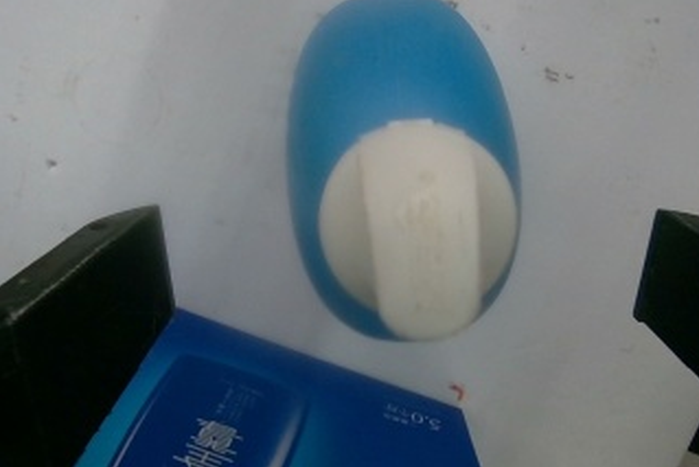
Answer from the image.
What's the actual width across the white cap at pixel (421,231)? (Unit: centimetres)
3.2

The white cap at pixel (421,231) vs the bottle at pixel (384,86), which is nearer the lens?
white cap

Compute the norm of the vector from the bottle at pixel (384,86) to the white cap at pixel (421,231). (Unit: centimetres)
3.5

